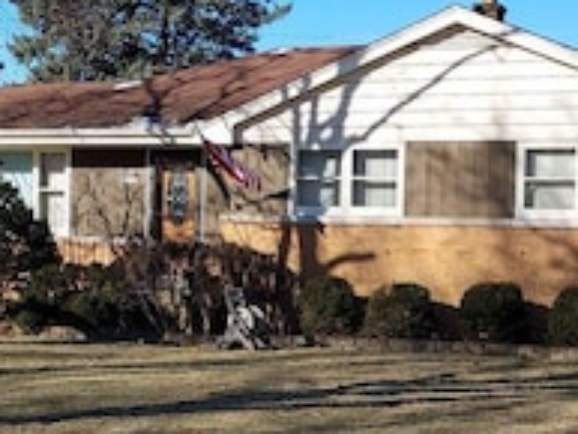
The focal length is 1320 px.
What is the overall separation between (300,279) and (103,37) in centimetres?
2869

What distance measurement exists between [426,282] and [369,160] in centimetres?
193

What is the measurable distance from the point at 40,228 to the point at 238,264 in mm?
2884

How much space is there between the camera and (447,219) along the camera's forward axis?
17618 millimetres

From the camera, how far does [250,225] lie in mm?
18837

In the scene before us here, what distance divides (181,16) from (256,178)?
27981 mm

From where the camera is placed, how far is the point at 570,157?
17.0 meters

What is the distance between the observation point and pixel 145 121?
19.9 meters

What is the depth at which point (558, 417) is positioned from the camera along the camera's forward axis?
34.2 feet

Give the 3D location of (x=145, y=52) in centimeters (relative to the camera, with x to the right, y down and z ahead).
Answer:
(-502, -575, 4644)

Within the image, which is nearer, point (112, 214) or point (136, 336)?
point (136, 336)

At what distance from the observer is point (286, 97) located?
18541 mm

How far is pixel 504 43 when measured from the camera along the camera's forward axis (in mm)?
17350

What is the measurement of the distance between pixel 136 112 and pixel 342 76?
13.7ft

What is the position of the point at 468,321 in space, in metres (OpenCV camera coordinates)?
(2.25, 1.31, 16.39)

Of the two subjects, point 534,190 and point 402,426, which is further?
point 534,190

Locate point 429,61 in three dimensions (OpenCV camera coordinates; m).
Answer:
(1.91, -2.10, 17.84)

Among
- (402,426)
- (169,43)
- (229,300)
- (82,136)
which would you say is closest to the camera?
(402,426)

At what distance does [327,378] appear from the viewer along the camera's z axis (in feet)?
42.8

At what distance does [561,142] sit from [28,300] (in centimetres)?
741

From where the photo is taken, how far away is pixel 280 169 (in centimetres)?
1878

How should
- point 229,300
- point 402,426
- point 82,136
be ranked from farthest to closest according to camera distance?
point 82,136 → point 229,300 → point 402,426

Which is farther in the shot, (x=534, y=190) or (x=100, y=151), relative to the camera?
(x=100, y=151)
